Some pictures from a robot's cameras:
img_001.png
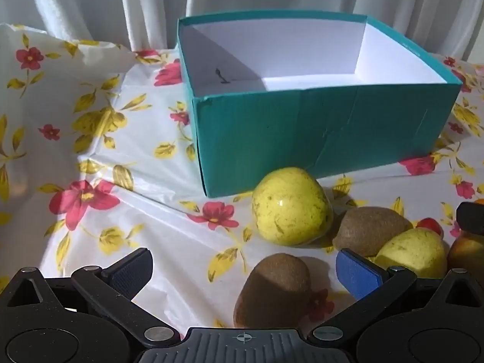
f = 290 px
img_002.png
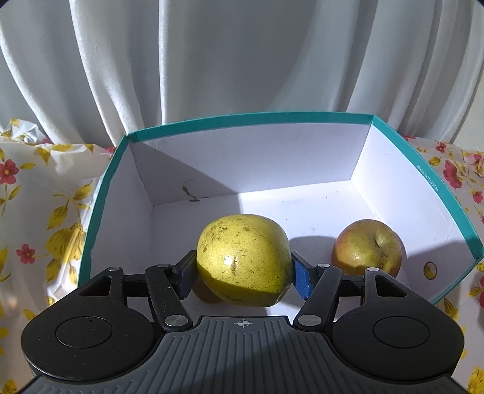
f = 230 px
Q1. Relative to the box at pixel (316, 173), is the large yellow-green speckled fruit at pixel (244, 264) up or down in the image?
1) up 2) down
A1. 2

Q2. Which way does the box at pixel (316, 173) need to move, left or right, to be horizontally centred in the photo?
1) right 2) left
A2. 2

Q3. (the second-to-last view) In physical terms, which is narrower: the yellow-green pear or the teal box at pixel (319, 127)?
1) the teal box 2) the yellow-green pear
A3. 2

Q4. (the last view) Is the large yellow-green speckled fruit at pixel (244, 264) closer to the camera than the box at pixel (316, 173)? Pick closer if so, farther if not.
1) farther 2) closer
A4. 2

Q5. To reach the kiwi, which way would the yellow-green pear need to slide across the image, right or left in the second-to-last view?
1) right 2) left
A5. 1

